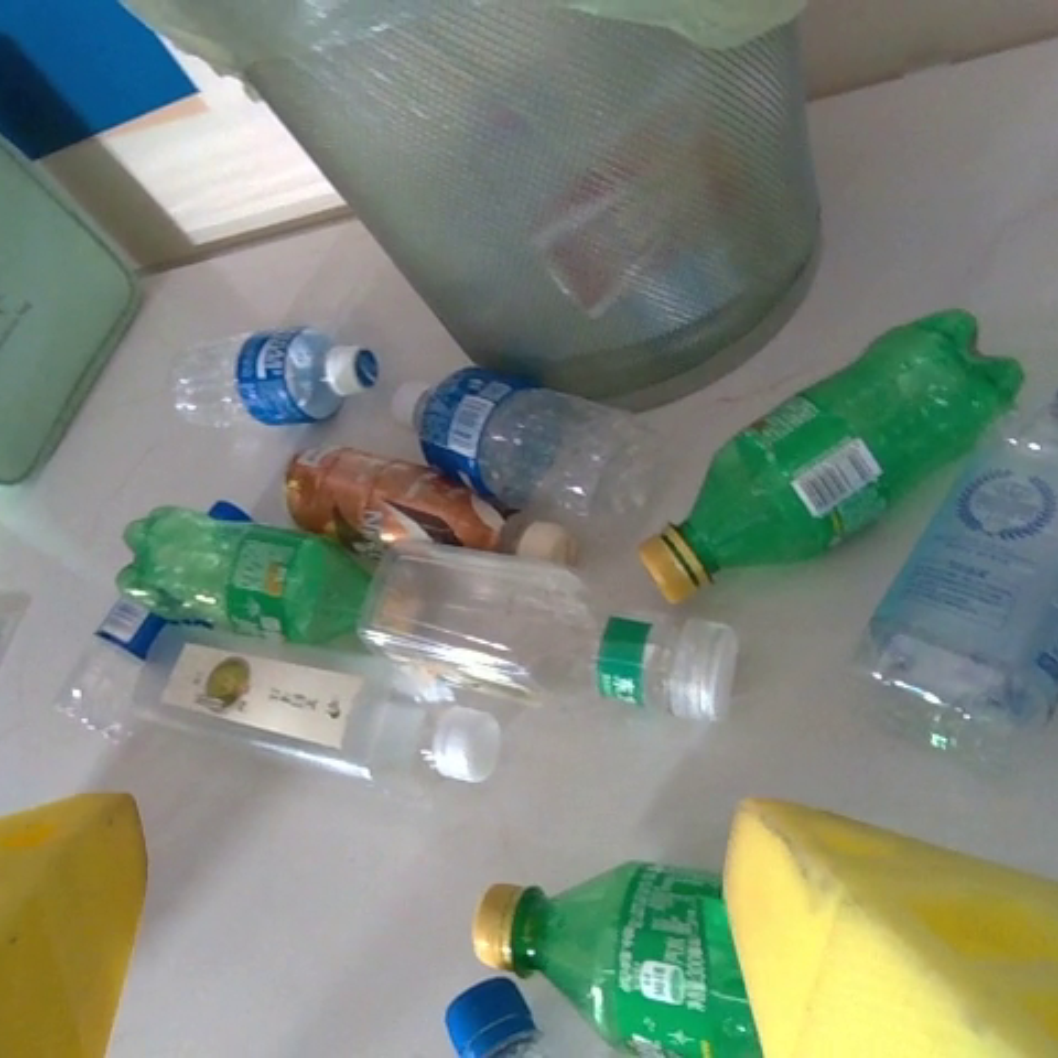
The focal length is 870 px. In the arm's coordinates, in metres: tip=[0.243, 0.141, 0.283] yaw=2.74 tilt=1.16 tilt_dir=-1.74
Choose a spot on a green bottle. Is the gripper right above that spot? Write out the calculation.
Green bottle: at (638, 959)
Spot straight below the gripper: below the image
Error right in the image ≈ -0.037 m
Error up in the image ≈ 0.024 m
Image right, in the arm's axes = (cos(yaw), sin(yaw)) = (cos(2.74), sin(2.74)) = (-0.920, 0.391)
Image up, in the arm's axes = (-sin(yaw), cos(yaw)) = (-0.391, -0.920)
Move = error right * image right + error up * image up = -0.037 * (-0.920, 0.391) + 0.024 * (-0.391, -0.920) = (0.025, -0.037) m
New position = tip + move = (0.243, 0.141) + (0.025, -0.037) = (0.268, 0.104) m
Distance to move = sqrt(0.025^2 + (-0.037)^2) = 0.045 m
Lined up (within 0.02 m)? 0.045 >= 0.02, so no
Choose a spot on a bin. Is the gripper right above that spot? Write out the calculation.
Bin: at (607, 177)
Spot straight below the gripper: below the image
Error right in the image ≈ 0.015 m
Error up in the image ≈ 0.291 m
Image right, in the arm's axes = (cos(yaw), sin(yaw)) = (cos(2.74), sin(2.74)) = (-0.920, 0.391)
Image up, in the arm's axes = (-sin(yaw), cos(yaw)) = (-0.391, -0.920)
Move = error right * image right + error up * image up = 0.015 * (-0.920, 0.391) + 0.291 * (-0.391, -0.920) = (-0.128, -0.262) m
New position = tip + move = (0.243, 0.141) + (-0.128, -0.262) = (0.115, -0.121) m
Distance to move = sqrt((-0.128)^2 + (-0.262)^2) = 0.292 m
Lined up (within 0.02 m)? 0.292 >= 0.02, so no
